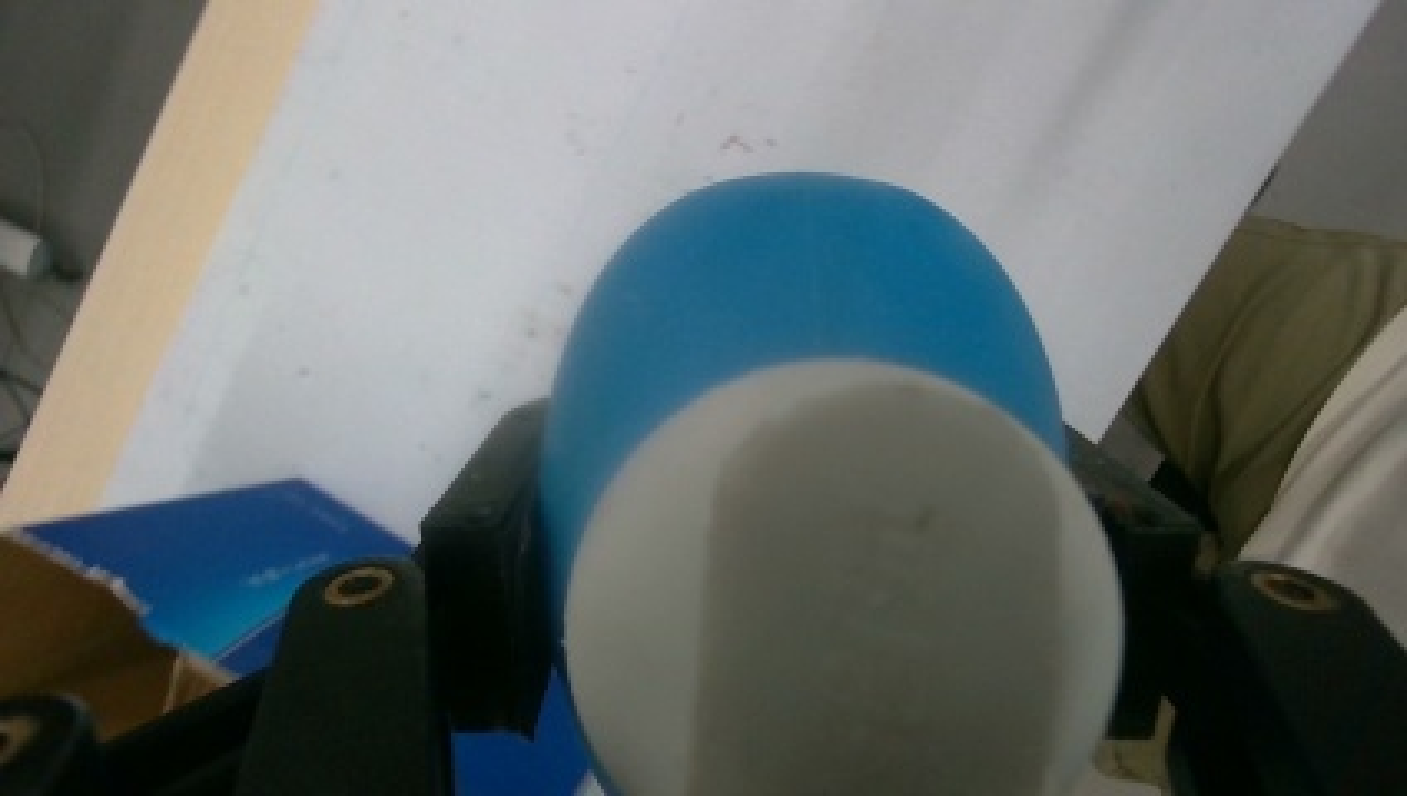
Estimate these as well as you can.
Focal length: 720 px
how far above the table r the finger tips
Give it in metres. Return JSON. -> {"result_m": 0.277}
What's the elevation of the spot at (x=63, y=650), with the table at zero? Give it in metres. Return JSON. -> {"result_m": 0.109}
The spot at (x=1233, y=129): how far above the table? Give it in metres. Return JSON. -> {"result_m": 0.000}
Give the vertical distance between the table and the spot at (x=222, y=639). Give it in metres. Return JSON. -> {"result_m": 0.149}
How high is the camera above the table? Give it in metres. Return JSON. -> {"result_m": 0.389}
